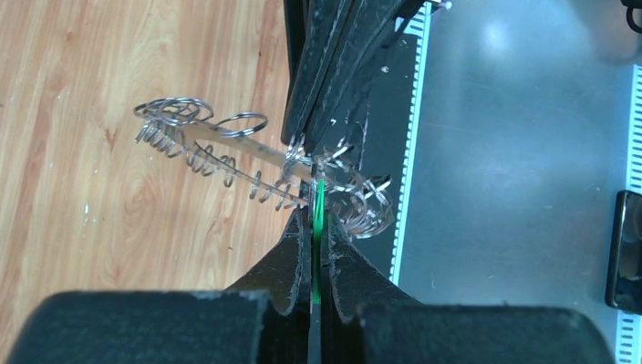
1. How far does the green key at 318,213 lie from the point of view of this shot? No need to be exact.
Looks like 13 cm.
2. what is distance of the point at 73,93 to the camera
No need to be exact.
The point at 73,93 sits about 39 cm away.
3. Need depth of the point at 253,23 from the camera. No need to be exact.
I'd estimate 44 cm.
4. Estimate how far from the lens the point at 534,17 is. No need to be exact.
That's 54 cm.
